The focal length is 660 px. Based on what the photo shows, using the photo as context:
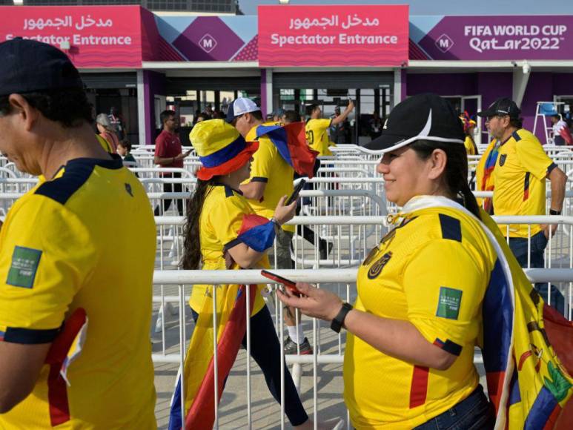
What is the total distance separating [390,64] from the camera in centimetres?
2259

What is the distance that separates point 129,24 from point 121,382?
22224mm

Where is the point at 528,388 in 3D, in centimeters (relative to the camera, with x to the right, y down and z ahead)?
(68, 48, 185)

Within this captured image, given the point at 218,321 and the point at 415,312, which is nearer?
the point at 415,312

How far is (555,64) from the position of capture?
23.0 metres

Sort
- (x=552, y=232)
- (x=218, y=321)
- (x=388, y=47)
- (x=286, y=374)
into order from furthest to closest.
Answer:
(x=388, y=47), (x=552, y=232), (x=286, y=374), (x=218, y=321)

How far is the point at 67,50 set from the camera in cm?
2228

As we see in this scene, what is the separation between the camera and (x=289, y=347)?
5.18 metres

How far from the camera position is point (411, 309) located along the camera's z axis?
1801 millimetres

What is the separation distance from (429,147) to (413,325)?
56 centimetres

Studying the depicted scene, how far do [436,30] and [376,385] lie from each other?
23.4m

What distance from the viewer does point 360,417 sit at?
2145mm

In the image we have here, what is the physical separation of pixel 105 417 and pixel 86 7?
23.0m

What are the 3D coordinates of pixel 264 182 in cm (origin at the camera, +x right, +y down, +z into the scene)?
(-17, -25, 518)

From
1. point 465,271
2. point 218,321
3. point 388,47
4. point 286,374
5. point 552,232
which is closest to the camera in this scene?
point 465,271

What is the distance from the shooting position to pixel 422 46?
23672mm

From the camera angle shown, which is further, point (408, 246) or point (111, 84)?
point (111, 84)

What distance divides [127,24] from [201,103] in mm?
4583

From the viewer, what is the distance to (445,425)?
6.39 feet

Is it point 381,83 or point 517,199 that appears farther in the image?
point 381,83

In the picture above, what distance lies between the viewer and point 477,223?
6.36 ft

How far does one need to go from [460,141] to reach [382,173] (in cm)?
26

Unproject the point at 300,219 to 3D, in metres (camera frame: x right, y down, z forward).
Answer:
(0.11, 0.03, 4.98)
